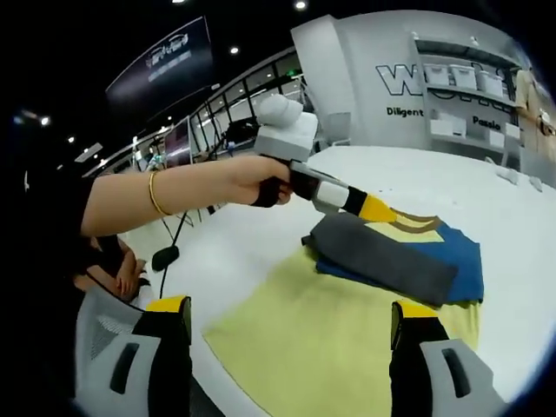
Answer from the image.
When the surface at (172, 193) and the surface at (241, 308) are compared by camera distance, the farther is the surface at (241, 308).
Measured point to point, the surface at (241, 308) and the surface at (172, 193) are 20.1cm apart.
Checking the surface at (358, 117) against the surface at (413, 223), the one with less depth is the surface at (413, 223).
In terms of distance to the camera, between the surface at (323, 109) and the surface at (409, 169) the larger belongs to the surface at (323, 109).
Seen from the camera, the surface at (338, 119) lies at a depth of 198.5cm.
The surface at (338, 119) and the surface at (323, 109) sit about 37.3cm from each other.
